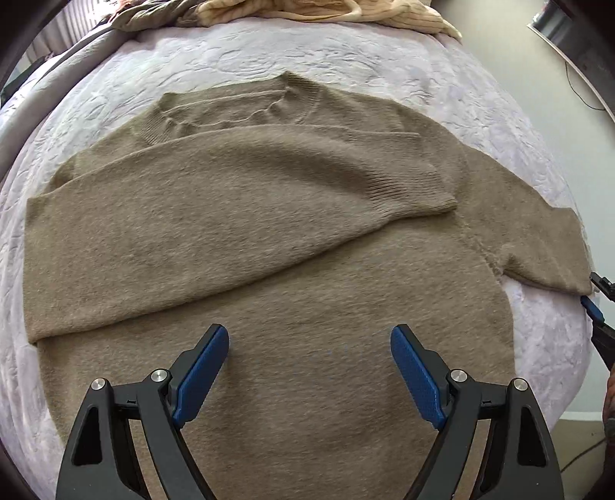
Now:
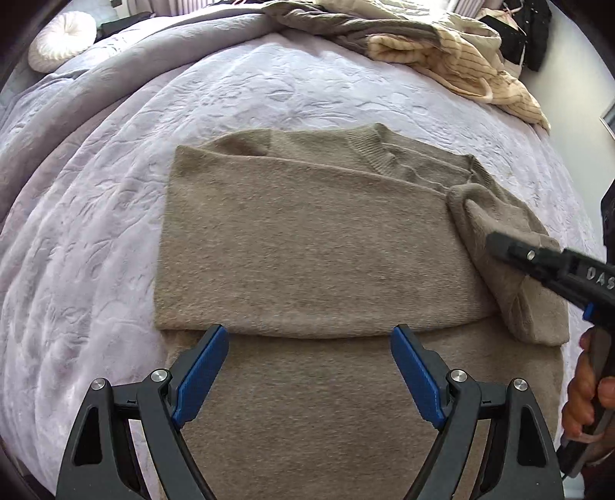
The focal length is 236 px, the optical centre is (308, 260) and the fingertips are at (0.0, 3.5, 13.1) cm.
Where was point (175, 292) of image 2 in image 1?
[29, 315]
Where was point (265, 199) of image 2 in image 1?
[67, 218]
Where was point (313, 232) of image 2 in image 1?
[90, 233]
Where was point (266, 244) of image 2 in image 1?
[65, 257]
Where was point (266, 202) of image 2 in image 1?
[67, 222]
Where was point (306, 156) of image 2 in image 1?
[99, 162]
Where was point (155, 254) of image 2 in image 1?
[22, 291]
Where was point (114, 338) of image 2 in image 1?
[24, 361]
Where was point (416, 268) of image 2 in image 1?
[170, 232]
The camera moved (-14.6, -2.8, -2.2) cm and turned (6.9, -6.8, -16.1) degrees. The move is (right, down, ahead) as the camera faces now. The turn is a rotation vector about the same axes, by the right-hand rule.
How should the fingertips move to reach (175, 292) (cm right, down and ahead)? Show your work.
In image 1: (29, 315)
Lens distortion: too large to triangulate
Estimated depth ≈ 13.5 cm
Right of the camera ≈ -8.7 cm
Down from the camera ≈ 2.1 cm
From the fingertips = (right, down, depth) - fingertips = (-8.7, 2.1, 13.5) - (0.0, 3.5, 13.1) = (-8.7, -1.4, 0.4) cm
Between the fingers? no
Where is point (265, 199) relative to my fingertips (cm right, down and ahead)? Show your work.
In image 1: (67, 218)
Lens distortion: too large to triangulate
Estimated depth ≈ 17.2 cm
Right of the camera ≈ -3.3 cm
Down from the camera ≈ -4.6 cm
From the fingertips = (right, down, depth) - fingertips = (-3.3, -4.6, 17.2) - (0.0, 3.5, 13.1) = (-3.3, -8.1, 4.1) cm
Between the fingers? no
